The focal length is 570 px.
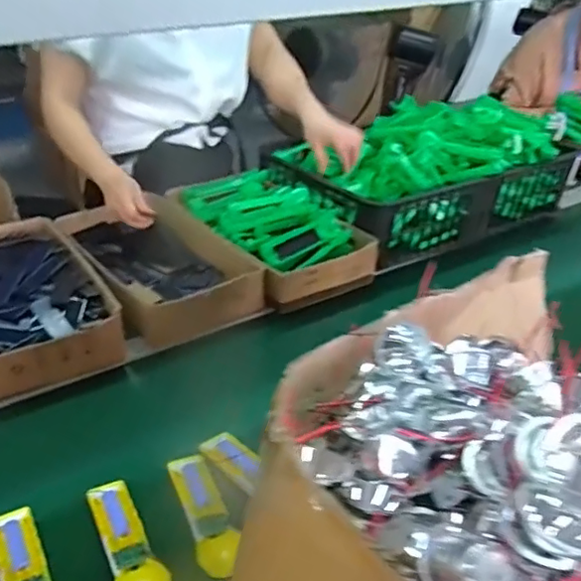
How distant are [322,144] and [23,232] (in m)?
0.59

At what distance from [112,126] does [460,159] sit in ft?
2.28

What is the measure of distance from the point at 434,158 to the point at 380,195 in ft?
0.40

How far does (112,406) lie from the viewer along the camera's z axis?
0.81m

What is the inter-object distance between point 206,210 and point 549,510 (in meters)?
0.90

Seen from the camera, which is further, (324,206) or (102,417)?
(324,206)

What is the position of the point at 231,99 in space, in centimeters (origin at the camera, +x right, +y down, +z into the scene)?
(-12.4, -37.8, 123.8)

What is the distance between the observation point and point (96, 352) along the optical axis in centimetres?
81.1

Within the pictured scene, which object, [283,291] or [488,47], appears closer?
[283,291]

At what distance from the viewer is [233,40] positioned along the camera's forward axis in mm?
1167

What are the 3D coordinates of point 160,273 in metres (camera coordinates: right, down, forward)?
(-0.252, -0.031, 1.107)

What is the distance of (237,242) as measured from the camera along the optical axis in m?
1.02

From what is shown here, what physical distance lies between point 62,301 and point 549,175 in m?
0.99

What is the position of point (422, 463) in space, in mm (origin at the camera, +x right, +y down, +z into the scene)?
(85, 112, 370)

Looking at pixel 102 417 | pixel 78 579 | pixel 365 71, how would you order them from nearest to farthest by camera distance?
pixel 78 579, pixel 102 417, pixel 365 71

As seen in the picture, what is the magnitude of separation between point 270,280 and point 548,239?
74.2 cm

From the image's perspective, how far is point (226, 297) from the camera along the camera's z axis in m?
0.93

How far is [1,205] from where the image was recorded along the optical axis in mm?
1599

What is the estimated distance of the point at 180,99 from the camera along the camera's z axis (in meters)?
1.19

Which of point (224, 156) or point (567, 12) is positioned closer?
point (224, 156)

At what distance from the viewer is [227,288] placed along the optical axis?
92.2 cm

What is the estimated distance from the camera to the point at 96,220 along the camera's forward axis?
114.7 centimetres

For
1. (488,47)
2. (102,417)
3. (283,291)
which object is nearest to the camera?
(102,417)
